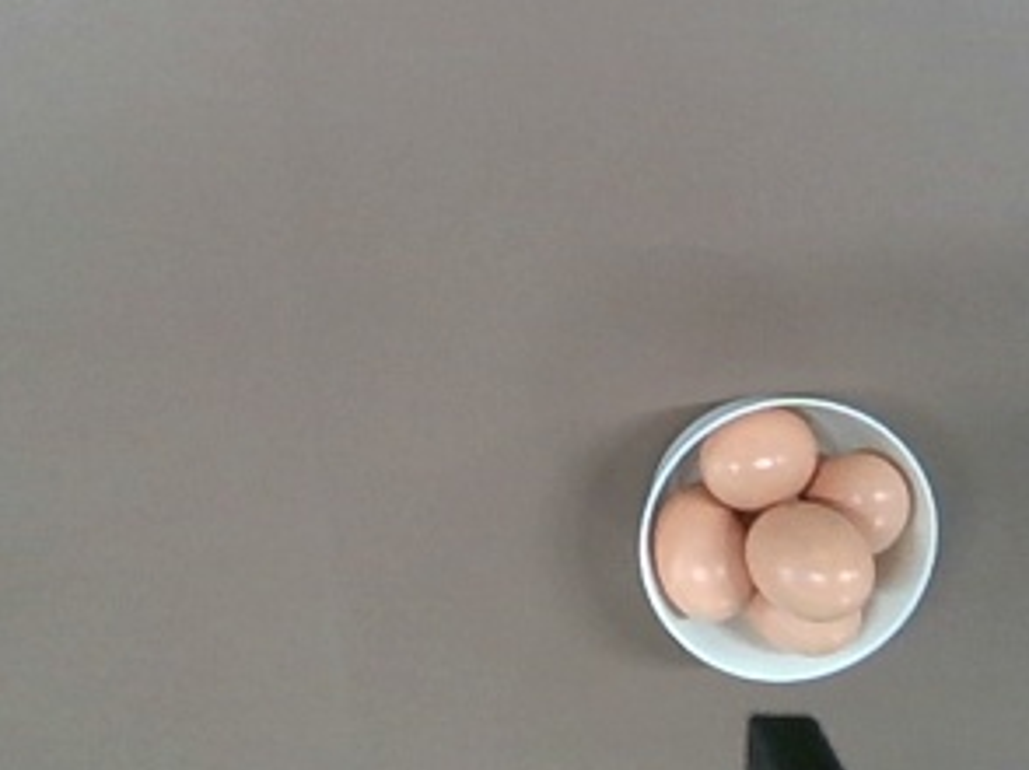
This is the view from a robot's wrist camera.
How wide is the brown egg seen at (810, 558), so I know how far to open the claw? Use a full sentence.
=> Measured across, the brown egg seen at (810, 558) comes to 4.7 cm.
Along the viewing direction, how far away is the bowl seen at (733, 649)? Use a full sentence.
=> The estimated depth of the bowl seen at (733, 649) from the camera is 54.7 cm.
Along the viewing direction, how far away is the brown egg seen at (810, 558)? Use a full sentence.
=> The distance from the camera to the brown egg seen at (810, 558) is 51.0 cm.
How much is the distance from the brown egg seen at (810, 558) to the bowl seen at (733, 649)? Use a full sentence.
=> The brown egg seen at (810, 558) and the bowl seen at (733, 649) sit about 6.2 cm from each other.
